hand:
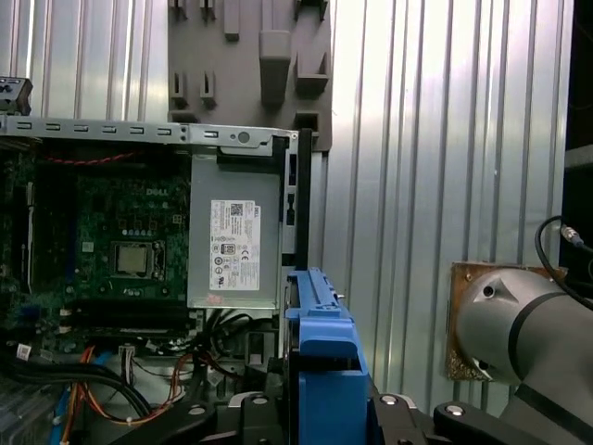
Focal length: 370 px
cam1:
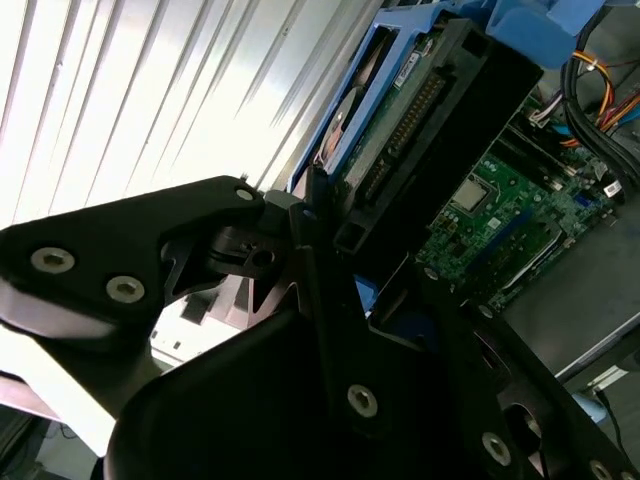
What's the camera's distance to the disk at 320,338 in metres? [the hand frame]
0.113m
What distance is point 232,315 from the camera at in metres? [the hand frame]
0.462m
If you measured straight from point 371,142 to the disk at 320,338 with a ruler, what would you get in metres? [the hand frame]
0.410m
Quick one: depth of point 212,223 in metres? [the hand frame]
0.313m
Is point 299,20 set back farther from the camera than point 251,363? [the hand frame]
Yes
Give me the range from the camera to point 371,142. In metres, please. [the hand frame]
0.485m
